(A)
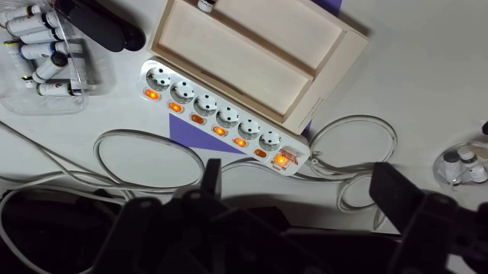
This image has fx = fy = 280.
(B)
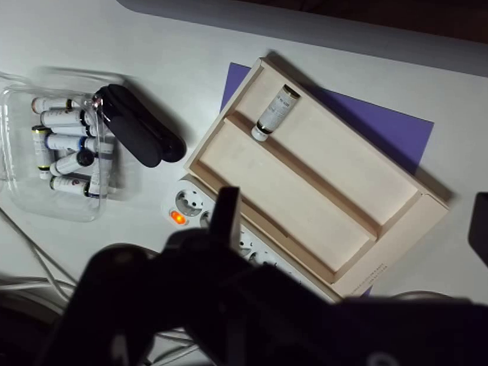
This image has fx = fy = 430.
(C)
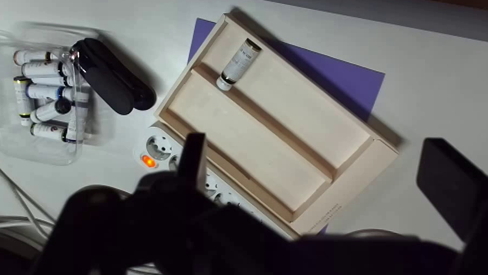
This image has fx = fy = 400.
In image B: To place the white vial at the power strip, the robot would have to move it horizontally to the left in the image.
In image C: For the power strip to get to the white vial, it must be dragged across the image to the right.
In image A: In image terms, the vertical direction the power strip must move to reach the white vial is up.
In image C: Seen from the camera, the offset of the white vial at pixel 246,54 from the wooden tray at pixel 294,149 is 6.7 cm left, 12.6 cm up and 3.4 cm back.
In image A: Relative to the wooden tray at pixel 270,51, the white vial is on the left in the image.
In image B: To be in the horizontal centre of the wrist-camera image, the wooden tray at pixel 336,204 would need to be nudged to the left.
